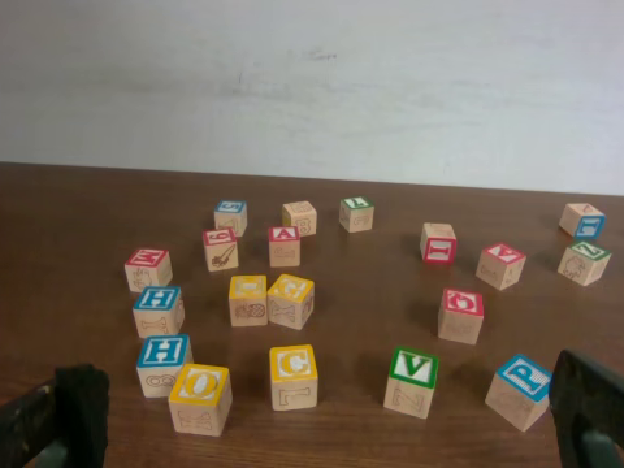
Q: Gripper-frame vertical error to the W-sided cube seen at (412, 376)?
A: 13.2 cm down
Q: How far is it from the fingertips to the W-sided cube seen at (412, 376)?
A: 20.1 cm
